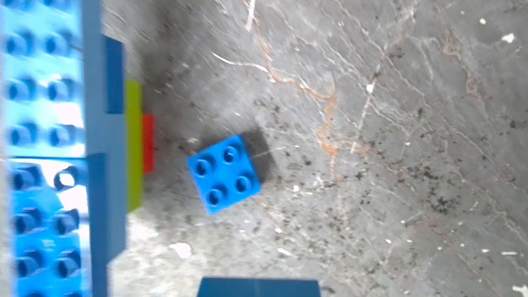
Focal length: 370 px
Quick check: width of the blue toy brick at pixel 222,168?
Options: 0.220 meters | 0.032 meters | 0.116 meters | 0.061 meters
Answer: 0.032 meters
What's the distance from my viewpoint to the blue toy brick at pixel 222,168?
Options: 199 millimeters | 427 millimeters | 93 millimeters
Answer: 199 millimeters
